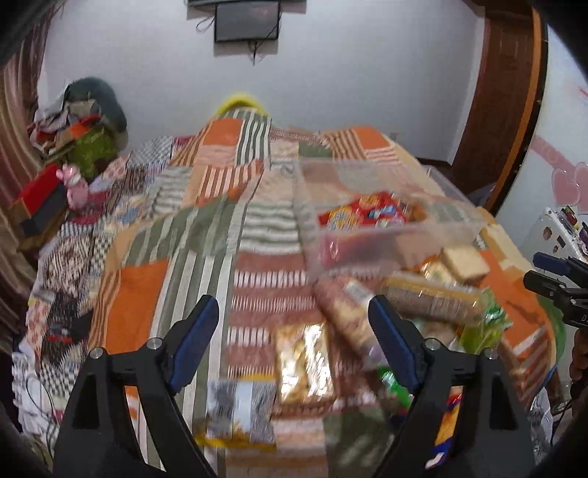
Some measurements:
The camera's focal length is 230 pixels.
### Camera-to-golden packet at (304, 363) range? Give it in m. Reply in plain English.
Looks like 0.167 m.

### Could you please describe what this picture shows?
A robot's gripper is positioned over a table with a patterned cloth, on which there are several snack packets and a clear plastic container, in a room with pale walls and a door.

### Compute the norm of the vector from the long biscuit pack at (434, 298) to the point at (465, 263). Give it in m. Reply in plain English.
It's about 0.099 m.

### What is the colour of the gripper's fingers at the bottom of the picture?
Black or dark grey.

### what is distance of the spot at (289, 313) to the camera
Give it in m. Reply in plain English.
About 0.225 m.

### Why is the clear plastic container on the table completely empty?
It is not empty; it holds red packets.

